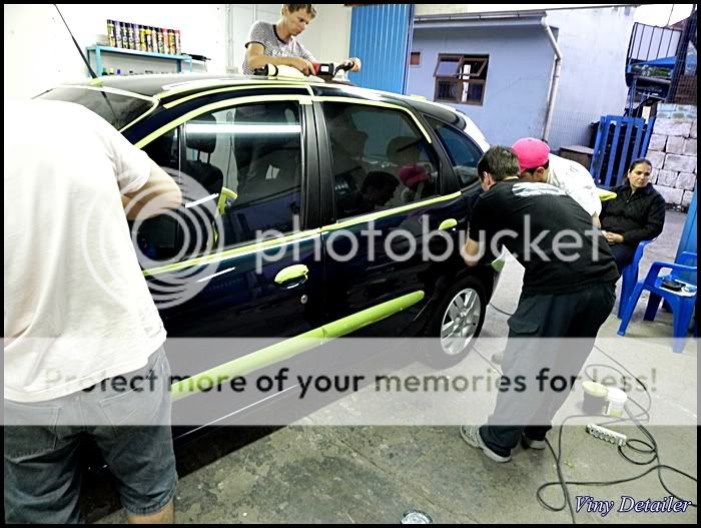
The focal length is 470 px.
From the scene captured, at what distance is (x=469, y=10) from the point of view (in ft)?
19.2

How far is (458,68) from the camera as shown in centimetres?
1209

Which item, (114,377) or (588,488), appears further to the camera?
(588,488)

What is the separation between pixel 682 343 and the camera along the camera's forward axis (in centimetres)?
349

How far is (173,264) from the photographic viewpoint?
1658mm

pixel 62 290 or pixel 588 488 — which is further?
pixel 588 488

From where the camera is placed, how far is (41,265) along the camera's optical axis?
3.29 ft

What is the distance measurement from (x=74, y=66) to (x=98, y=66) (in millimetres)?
227

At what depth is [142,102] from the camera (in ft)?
5.78

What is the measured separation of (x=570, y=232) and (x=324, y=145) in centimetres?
114

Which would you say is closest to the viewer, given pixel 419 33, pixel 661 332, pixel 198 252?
pixel 198 252

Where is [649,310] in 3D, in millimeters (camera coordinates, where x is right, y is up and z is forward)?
(2529, -390, 3994)

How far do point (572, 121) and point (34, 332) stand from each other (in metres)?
12.4

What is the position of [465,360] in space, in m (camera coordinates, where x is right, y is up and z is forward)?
(0.77, -0.65, 3.17)

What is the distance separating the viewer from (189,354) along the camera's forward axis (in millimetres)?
1753

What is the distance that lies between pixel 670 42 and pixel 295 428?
1743 cm

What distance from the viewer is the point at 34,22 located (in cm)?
432

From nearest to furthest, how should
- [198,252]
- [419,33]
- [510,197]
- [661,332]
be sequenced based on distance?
[198,252] < [510,197] < [661,332] < [419,33]

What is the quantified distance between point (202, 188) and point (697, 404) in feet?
10.1

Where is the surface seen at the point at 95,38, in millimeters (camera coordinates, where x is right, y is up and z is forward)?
(-2573, 2275, 4766)

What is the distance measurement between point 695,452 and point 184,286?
267cm

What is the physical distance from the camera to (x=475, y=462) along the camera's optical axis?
2.28 meters

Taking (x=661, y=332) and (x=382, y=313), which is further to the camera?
(x=661, y=332)
